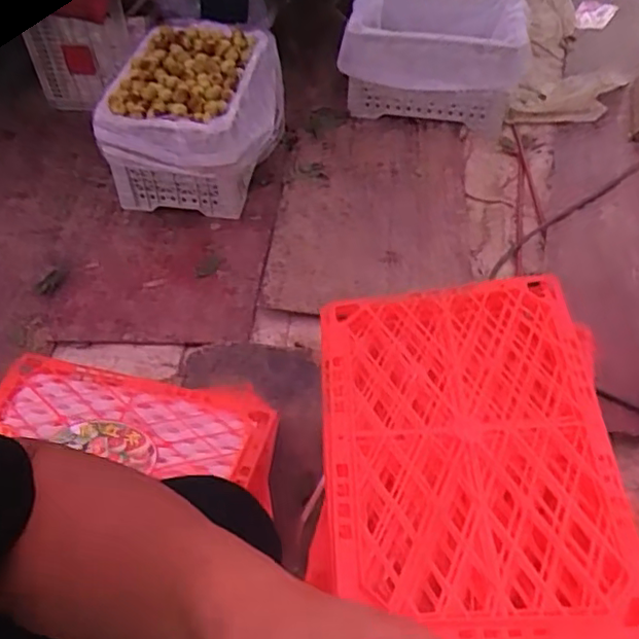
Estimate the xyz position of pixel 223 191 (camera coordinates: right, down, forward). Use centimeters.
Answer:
(-22.0, -29.3, 148.3)

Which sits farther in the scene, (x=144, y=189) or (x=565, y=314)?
(x=144, y=189)

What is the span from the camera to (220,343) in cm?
123.6

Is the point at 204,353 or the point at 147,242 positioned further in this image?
the point at 147,242

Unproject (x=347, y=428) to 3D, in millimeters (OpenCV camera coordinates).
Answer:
(30, 119, 706)

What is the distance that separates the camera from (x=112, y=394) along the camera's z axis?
38.43 inches

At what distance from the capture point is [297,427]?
1104mm

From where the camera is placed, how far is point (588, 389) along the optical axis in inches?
28.09

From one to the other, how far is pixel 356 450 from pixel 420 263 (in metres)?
0.757

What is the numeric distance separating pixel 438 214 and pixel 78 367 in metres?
0.836

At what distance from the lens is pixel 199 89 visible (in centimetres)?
142.9

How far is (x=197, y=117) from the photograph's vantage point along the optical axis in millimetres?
1408

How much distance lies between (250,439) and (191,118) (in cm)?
78.5

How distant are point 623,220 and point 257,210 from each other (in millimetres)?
803

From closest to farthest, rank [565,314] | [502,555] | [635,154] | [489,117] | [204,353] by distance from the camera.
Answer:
[502,555]
[565,314]
[204,353]
[635,154]
[489,117]

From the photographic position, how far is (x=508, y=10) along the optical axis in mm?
1618

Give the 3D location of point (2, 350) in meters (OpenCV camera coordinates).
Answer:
(-0.614, 0.060, 1.251)

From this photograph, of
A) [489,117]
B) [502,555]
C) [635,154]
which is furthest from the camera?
[489,117]

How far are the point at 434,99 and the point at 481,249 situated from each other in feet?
1.604

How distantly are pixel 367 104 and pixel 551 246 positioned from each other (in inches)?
28.78

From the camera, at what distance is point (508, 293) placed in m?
0.789

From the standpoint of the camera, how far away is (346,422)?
28.02 inches
